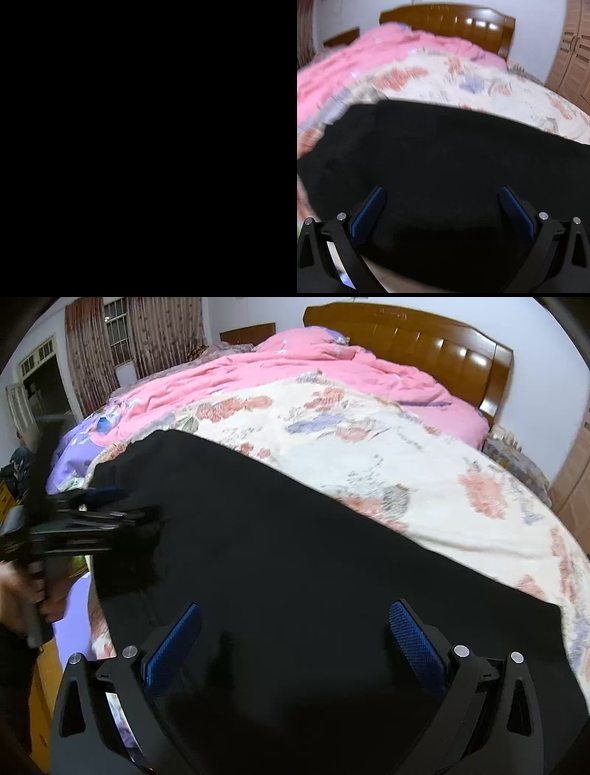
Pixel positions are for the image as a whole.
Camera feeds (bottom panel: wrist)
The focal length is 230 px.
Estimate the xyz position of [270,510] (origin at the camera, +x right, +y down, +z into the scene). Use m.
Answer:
(-0.021, -0.027, 0.193)

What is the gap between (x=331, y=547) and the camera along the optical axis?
16.8 cm

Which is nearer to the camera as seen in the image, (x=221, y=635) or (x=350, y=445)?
(x=221, y=635)

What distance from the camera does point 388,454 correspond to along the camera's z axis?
10.61 inches

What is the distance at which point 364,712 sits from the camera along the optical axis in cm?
10.2

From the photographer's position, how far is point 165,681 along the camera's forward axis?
6.3 centimetres

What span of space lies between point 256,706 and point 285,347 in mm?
1612

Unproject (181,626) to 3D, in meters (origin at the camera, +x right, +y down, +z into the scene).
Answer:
(-0.051, 0.039, 0.088)

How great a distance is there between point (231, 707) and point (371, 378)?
107.8 centimetres

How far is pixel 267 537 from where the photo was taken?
7.04 inches

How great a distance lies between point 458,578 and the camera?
0.458 feet

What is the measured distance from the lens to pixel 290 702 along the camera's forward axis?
111 mm

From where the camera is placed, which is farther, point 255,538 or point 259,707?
point 255,538

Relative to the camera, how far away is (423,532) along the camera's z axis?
19.2 centimetres

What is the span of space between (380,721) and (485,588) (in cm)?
12.4

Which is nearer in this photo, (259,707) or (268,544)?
(259,707)

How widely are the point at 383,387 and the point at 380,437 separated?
644mm
